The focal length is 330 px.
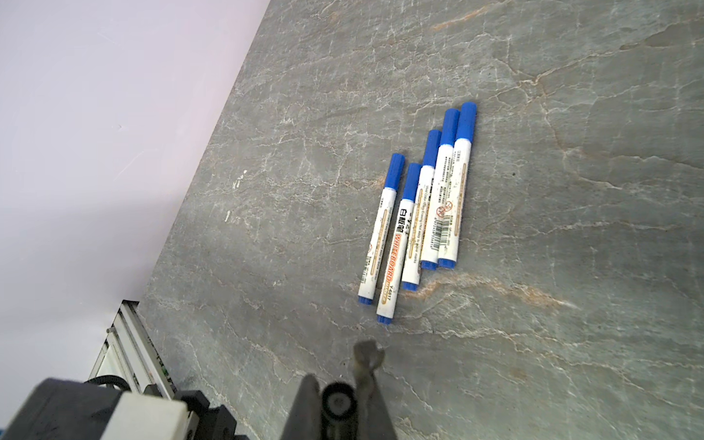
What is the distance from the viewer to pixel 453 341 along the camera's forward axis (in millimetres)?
256

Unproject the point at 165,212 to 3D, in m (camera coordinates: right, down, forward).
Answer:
(-0.359, -0.014, 0.610)

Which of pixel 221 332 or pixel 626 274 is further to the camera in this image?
pixel 221 332

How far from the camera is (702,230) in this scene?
7.68 inches

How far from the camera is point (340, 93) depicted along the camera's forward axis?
0.410 m

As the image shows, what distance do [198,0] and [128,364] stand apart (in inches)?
23.71

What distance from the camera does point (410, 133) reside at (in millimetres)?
331

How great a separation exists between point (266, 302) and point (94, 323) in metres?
0.436

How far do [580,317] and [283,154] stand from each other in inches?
14.29

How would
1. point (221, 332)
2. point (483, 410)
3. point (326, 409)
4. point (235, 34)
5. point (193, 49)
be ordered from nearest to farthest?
point (326, 409) → point (483, 410) → point (221, 332) → point (193, 49) → point (235, 34)

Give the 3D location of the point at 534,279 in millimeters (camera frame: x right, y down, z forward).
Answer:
(126, 38, 236)

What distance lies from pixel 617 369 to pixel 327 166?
0.299m

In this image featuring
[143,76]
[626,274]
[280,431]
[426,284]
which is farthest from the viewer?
[143,76]

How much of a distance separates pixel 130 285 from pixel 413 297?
0.578 metres

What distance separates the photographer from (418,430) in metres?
0.254

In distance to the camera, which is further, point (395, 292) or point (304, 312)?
point (304, 312)

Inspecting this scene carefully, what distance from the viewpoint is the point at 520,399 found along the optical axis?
0.731ft

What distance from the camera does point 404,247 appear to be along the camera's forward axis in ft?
0.957

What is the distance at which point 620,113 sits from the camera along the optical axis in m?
0.233

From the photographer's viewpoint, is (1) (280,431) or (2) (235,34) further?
(2) (235,34)

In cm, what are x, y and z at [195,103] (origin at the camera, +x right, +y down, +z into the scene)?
(-29.6, -20.6, 59.3)

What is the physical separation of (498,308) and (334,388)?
0.636 feet

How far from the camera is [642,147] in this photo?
221mm
